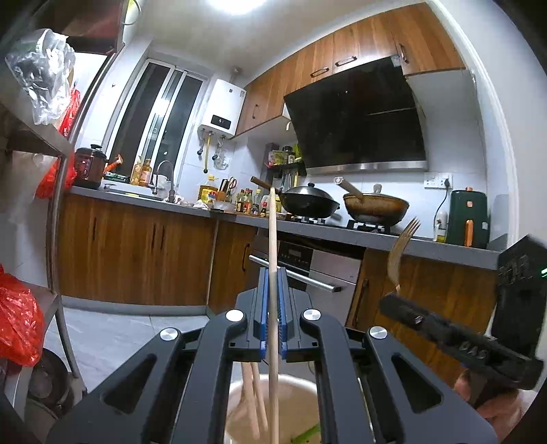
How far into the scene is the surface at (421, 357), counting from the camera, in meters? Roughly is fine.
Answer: 0.37
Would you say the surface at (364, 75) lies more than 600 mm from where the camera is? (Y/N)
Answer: Y
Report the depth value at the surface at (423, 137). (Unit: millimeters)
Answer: 800
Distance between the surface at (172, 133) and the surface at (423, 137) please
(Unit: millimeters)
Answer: 2046
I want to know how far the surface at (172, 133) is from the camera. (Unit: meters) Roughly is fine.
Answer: 1.77
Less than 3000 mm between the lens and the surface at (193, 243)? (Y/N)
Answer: Y
